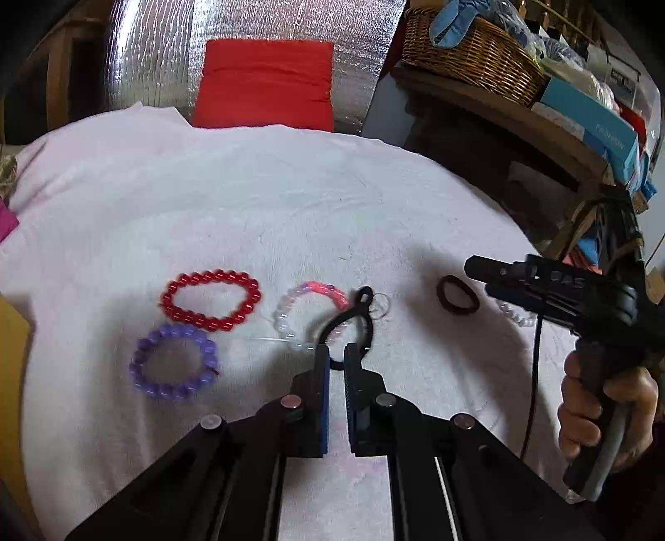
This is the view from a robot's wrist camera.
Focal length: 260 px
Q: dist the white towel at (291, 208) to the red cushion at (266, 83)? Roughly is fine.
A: 56 centimetres
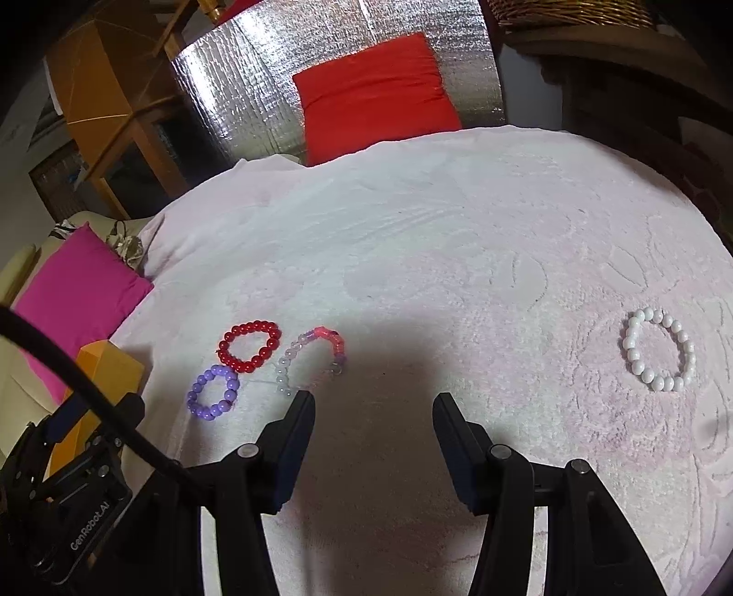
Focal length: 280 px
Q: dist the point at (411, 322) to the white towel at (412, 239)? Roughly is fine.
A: 10 centimetres
